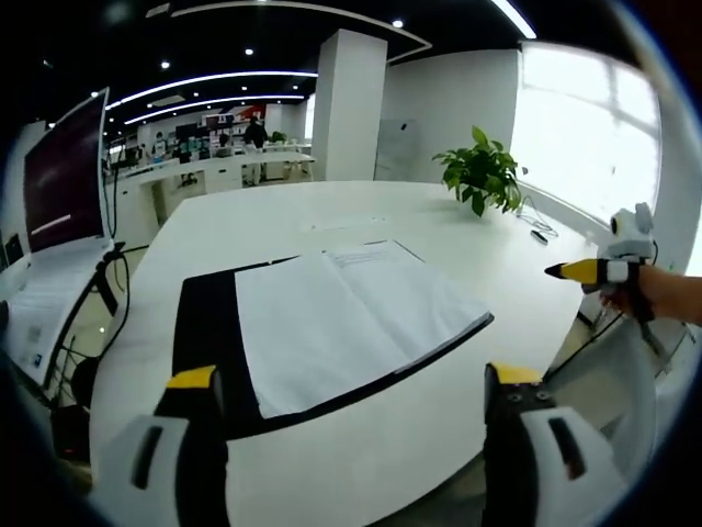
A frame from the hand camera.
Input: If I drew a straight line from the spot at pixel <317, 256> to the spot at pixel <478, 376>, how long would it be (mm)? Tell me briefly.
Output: Somewhere around 361 millimetres.
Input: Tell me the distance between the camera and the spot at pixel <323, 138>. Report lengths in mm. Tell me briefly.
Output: It's 2689 millimetres away.
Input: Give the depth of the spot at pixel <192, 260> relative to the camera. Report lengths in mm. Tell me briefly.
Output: The spot at pixel <192, 260> sits about 423 millimetres away.
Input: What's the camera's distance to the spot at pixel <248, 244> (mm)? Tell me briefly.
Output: I'd say 506 millimetres.
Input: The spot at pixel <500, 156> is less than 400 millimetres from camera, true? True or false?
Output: false
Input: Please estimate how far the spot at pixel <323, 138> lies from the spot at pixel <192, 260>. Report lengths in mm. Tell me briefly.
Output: Close to 2780 millimetres.
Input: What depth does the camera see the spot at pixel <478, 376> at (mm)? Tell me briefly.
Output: That's 249 millimetres.
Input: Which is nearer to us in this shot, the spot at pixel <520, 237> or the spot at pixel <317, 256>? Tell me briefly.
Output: The spot at pixel <317, 256>, by the look of it.
